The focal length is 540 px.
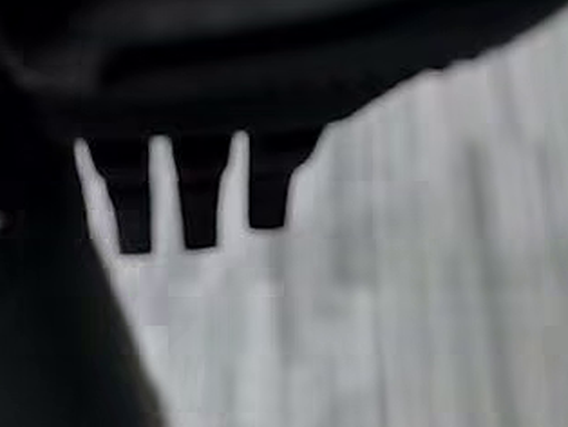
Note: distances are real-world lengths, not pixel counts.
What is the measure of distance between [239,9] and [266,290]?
0.672m

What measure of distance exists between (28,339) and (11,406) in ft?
0.045

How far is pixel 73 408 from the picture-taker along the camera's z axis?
0.099 metres

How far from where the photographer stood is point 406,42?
0.198ft

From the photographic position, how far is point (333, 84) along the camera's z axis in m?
0.065

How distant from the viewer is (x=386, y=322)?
2.300ft

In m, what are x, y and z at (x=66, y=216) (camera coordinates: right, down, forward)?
(-0.036, 0.000, 0.084)

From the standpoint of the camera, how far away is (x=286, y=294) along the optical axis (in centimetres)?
71.4

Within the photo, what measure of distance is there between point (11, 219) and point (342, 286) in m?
0.659

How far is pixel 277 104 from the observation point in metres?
0.067

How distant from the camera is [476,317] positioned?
705 mm

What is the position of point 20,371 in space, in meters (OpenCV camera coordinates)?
(-0.046, 0.028, 0.089)

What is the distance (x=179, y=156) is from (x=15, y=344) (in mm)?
48

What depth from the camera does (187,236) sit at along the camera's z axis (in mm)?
143

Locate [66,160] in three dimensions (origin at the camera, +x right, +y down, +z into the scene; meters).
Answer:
(-0.034, -0.008, 0.080)

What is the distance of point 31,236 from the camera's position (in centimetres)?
8.0
